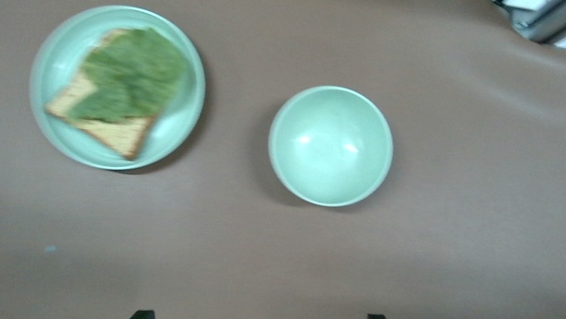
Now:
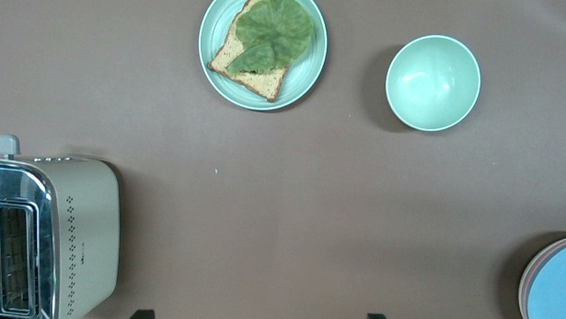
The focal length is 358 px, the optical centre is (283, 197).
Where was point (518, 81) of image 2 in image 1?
[441, 150]
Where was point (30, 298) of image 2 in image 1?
out of view
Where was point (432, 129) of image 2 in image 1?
[334, 204]
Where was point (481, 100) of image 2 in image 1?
[399, 170]
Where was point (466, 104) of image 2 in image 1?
[376, 174]
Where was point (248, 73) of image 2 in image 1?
[94, 120]
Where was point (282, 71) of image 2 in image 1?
[144, 121]
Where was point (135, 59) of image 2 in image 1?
out of view
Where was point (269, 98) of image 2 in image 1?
[125, 154]
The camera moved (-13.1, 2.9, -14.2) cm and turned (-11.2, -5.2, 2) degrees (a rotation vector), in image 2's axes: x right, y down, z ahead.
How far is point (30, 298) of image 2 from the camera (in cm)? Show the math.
Match in image 1: out of view, so can't triangulate
Depth by eye ≈ 46.5 cm
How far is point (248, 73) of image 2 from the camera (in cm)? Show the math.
Match in image 1: (94, 120)
Lens distortion: small
Without the rotation = (94, 120) rotated by (11.2, 5.2, -2) degrees = (120, 54)
Disparity in x = 120 - 248 = -128 px
Pixels from centre = 120 - 283 = -163 px
Depth = (focal length × move right - pixels from centre × move ahead) / disparity = (358 × (-13.1) - (-163) × (-14.2)) / (-128) = (-4689.8 - 2314.6) / (-128) = -7004.4 / (-128) = 54.7 cm
